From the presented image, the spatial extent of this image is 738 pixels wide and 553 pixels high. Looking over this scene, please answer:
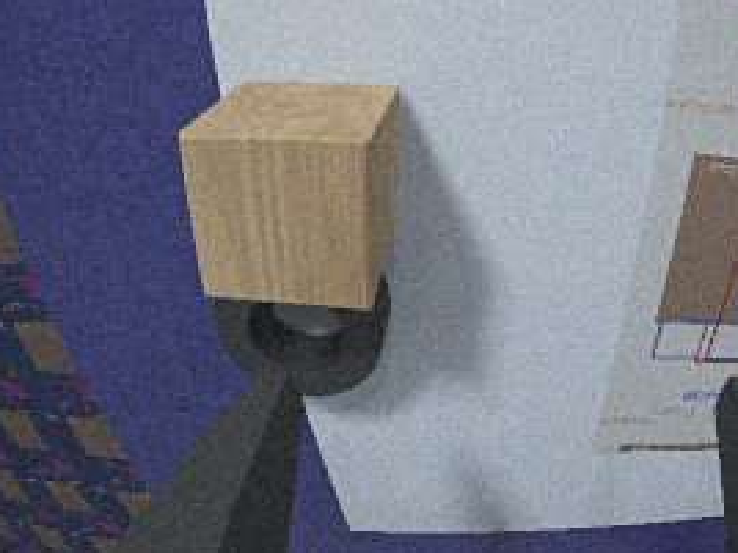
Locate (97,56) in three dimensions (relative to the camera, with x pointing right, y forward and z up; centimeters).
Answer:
(-8.7, 16.7, 6.8)

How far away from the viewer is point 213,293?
0.15 m

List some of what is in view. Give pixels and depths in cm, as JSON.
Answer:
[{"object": "cube", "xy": [293, 191], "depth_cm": 13.1}]

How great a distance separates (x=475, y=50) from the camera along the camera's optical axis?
0.15 m

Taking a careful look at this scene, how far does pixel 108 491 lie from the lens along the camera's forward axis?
1.78 metres

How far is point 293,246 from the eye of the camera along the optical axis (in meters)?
0.14

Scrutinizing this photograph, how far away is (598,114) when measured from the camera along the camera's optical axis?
0.496 ft

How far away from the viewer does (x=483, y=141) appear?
0.533ft

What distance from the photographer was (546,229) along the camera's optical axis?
0.570ft

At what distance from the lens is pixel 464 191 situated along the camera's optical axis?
0.564ft
